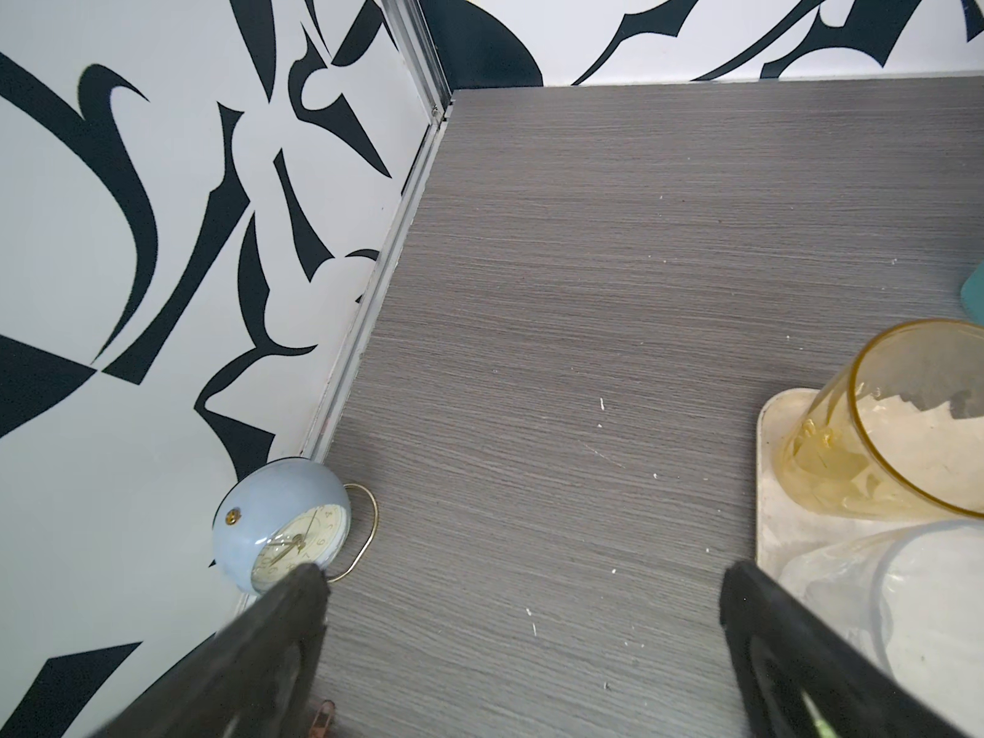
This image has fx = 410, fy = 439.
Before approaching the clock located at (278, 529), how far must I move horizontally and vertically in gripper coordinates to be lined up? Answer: You'd move 6.2 inches left and 5.1 inches down.
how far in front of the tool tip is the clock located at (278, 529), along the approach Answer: 5.2 inches more.
